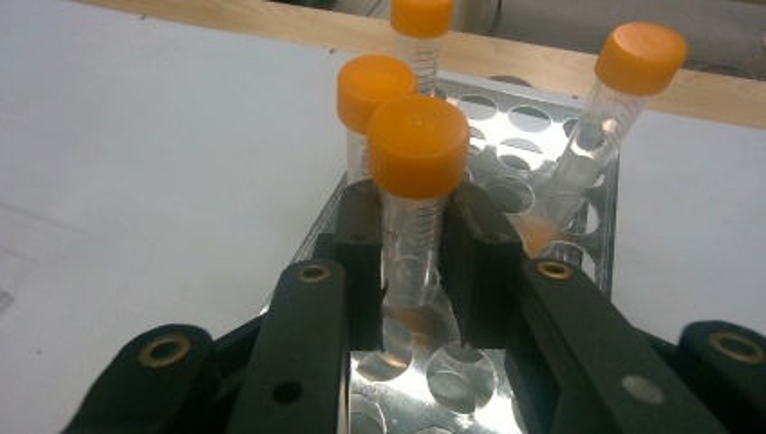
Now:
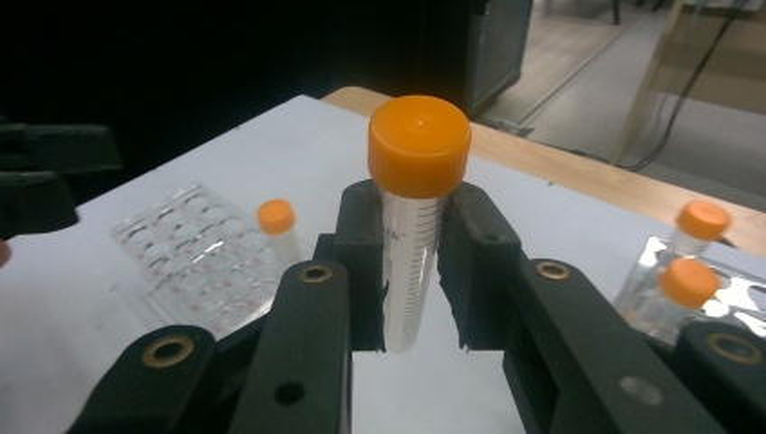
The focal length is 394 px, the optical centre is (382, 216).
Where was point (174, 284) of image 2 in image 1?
out of view
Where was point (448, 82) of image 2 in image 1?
out of view
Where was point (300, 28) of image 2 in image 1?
out of view
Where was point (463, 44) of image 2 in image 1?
out of view
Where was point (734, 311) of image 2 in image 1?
[494, 145]
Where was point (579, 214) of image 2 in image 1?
hidden
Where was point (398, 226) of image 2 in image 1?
moved
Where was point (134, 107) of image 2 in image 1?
out of view
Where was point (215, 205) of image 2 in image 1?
out of view
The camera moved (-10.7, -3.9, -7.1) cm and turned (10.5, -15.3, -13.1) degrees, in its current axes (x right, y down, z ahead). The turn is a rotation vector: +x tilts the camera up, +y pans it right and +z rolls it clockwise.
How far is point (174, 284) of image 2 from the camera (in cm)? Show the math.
Match in image 1: out of view, so can't triangulate
Estimated depth ≈ 26.2 cm
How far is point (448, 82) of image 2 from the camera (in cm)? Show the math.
Match in image 1: out of view, so can't triangulate
Estimated depth ≈ 154.1 cm
